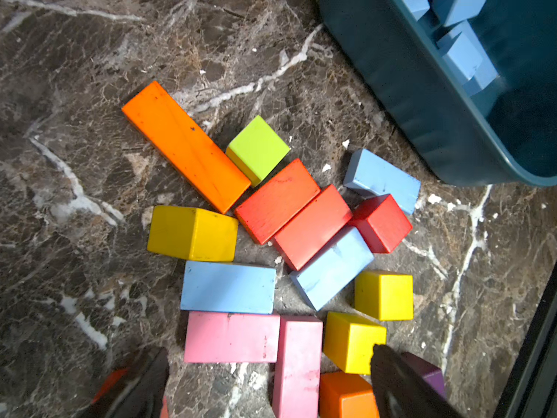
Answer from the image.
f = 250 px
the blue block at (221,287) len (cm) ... 5.8
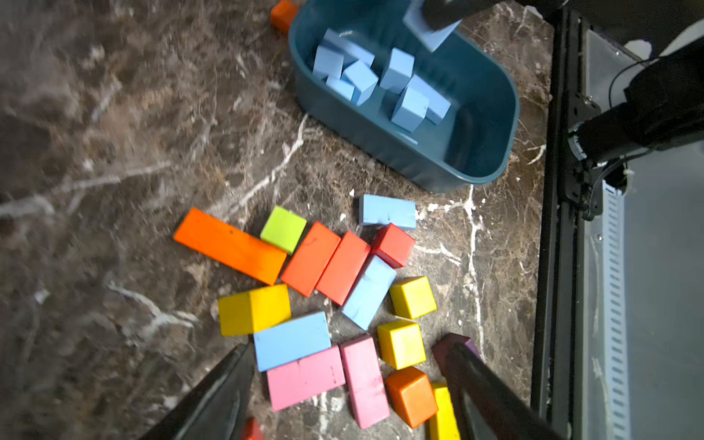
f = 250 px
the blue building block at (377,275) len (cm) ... 5.9
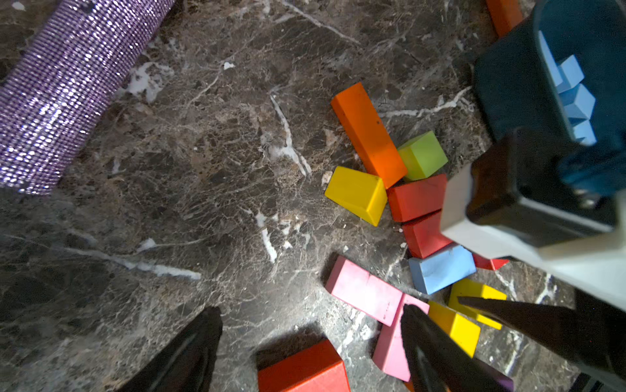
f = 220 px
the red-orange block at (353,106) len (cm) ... 8.7
